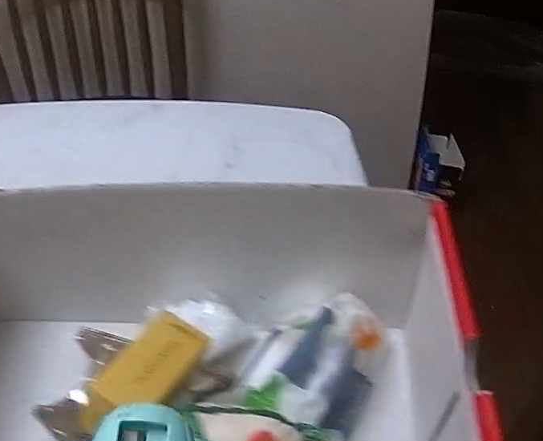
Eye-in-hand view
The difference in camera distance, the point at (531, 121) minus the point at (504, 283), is 65 cm.
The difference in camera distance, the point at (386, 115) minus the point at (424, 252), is 109 cm.
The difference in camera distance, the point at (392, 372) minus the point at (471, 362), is 11 cm.
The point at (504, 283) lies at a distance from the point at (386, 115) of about 53 cm.
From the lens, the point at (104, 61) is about 124 cm away.
